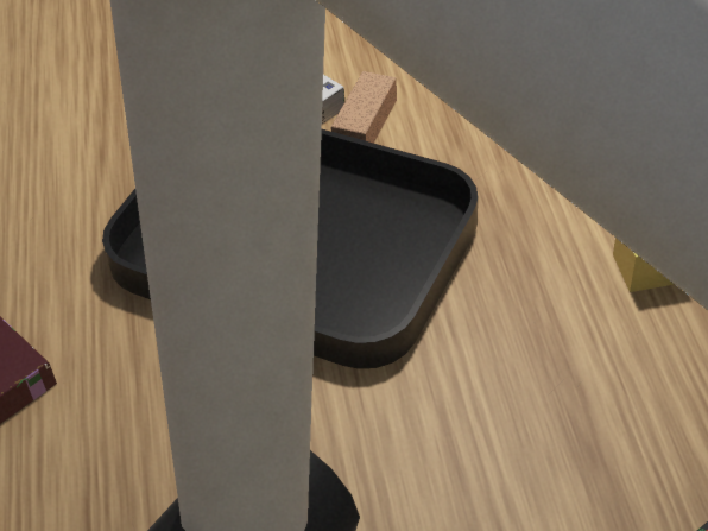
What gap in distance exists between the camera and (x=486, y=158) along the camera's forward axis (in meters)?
1.209

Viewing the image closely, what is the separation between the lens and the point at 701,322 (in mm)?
1059

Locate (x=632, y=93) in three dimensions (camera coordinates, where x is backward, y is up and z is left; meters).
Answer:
(-0.354, 0.049, -0.079)

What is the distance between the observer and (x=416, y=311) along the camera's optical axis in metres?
1.036

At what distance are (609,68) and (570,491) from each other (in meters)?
0.648

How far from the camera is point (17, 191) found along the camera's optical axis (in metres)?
1.211

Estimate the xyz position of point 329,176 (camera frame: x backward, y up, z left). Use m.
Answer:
(-1.199, 0.086, 0.023)

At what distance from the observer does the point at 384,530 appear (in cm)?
93.8

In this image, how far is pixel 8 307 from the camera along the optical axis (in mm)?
1109

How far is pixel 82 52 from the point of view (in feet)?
4.447

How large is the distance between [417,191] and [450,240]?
4.09 inches

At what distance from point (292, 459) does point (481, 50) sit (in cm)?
37.9

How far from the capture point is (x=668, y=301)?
3.532ft

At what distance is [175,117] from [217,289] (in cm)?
10.4

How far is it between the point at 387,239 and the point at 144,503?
33.4 centimetres

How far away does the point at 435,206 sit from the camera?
3.821 ft

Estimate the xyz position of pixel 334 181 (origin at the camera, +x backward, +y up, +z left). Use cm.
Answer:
(-119.4, 8.1, 1.9)
